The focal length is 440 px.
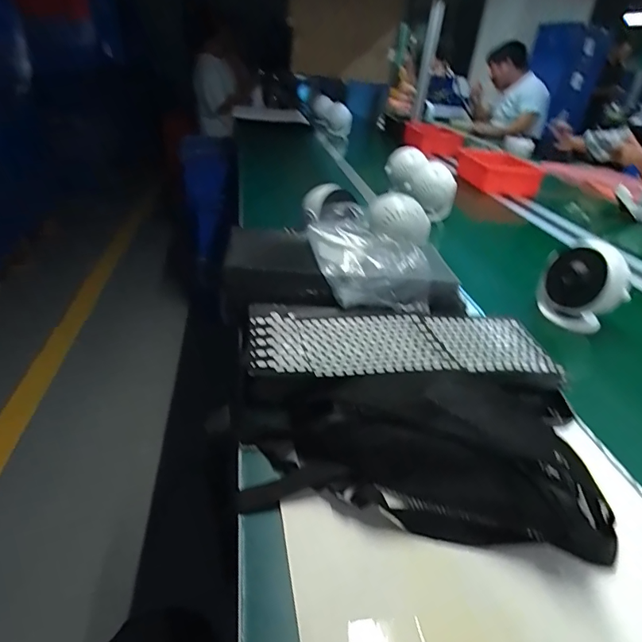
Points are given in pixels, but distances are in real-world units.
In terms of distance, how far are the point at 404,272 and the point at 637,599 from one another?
1.316ft

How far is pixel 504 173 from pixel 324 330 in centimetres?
115.9

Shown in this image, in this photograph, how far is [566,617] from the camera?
0.321 metres

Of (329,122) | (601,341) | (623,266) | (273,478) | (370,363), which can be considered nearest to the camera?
(273,478)

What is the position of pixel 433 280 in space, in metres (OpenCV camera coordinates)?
(0.153, -0.056, 0.606)

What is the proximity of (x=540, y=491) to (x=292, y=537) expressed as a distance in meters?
0.209

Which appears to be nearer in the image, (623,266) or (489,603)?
(489,603)

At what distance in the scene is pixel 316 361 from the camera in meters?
0.494

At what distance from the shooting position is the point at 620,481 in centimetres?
44.2

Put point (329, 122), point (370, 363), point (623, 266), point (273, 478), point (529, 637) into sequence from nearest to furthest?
point (529, 637)
point (273, 478)
point (370, 363)
point (623, 266)
point (329, 122)

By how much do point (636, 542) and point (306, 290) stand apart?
0.443 meters

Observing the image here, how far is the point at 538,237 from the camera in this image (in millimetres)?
1364

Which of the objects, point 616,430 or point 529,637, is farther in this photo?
point 616,430

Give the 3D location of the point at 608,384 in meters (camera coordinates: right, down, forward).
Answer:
(0.573, 0.126, 0.887)

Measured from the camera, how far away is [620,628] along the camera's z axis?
325 mm

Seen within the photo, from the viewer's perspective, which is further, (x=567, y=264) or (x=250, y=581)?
(x=567, y=264)

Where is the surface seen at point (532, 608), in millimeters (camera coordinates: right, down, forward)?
(155, 210, 325)

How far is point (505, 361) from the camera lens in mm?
530

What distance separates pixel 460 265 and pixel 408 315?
3.106 ft

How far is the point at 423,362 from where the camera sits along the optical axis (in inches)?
19.95

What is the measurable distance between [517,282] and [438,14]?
125.1cm

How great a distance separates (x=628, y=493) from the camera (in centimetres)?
43.4

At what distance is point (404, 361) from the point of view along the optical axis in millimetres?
508
